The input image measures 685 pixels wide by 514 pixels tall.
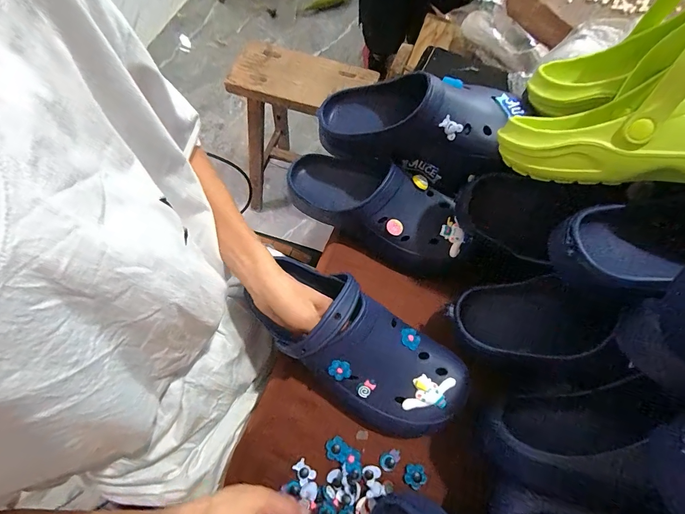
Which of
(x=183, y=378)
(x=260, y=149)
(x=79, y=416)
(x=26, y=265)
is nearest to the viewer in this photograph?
(x=26, y=265)

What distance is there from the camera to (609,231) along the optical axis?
1.016ft

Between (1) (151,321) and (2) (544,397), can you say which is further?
(2) (544,397)

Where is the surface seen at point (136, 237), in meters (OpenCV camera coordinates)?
(-0.145, -0.014, 0.241)

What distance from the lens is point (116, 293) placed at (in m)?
0.226

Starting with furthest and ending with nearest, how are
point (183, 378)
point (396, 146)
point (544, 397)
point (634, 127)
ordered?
point (396, 146) → point (183, 378) → point (544, 397) → point (634, 127)

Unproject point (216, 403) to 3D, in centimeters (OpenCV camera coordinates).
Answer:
(-16.3, 19.0, 44.3)

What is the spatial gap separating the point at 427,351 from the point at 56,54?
0.397m

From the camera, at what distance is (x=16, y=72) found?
171 millimetres

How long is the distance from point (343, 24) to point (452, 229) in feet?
6.035

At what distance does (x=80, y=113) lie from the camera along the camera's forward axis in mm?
207

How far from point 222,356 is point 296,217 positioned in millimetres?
889

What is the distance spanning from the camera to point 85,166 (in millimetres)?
208

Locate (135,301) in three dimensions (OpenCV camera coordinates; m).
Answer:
(-0.147, 0.031, 0.243)

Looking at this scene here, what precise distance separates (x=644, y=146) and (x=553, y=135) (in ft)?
0.208

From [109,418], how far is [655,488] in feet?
1.325

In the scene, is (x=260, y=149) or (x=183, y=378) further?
(x=260, y=149)

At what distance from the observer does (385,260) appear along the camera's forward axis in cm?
49.9

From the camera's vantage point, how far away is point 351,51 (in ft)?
5.400

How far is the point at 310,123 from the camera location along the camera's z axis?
141.8 cm

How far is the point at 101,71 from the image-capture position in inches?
8.84

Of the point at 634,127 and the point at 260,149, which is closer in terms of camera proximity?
the point at 634,127

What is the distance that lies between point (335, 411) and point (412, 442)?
101 mm
